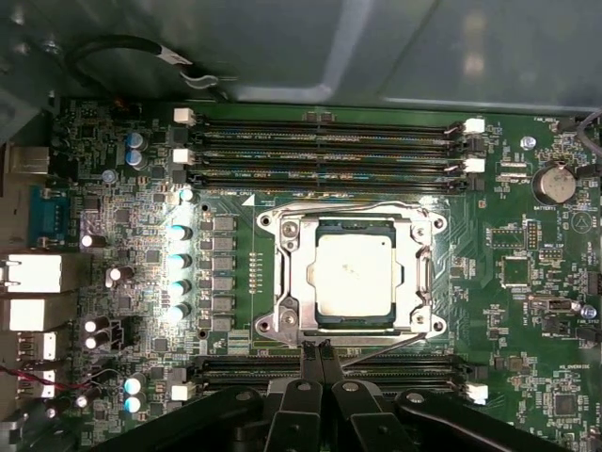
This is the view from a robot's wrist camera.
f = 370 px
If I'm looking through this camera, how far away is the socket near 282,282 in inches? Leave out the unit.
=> 7.9
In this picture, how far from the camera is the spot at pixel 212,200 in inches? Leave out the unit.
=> 7.9
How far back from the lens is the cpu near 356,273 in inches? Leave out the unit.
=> 7.7
